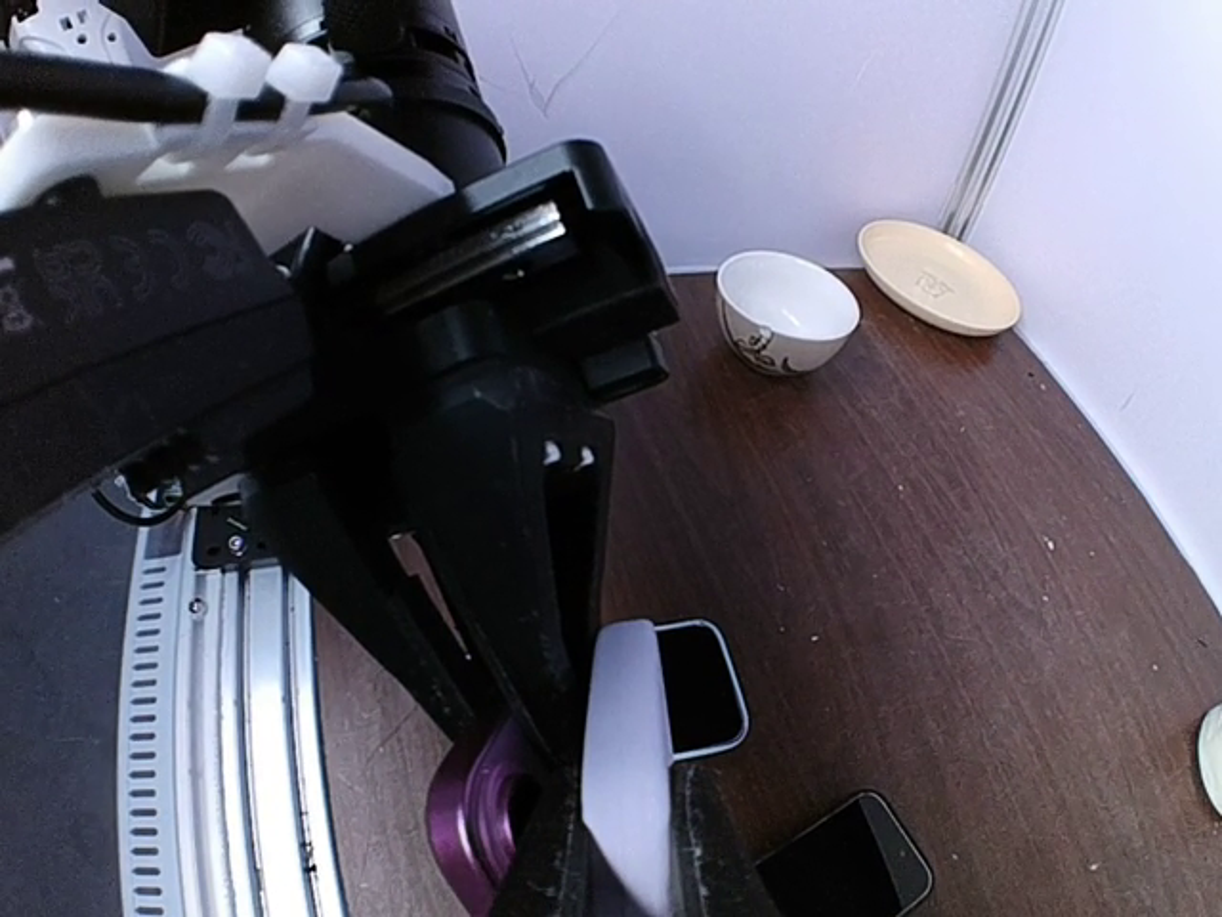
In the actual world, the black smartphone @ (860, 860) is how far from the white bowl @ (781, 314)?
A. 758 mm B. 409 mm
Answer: B
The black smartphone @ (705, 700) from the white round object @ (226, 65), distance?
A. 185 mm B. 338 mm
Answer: B
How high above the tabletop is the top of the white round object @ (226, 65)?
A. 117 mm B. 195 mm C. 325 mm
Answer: C
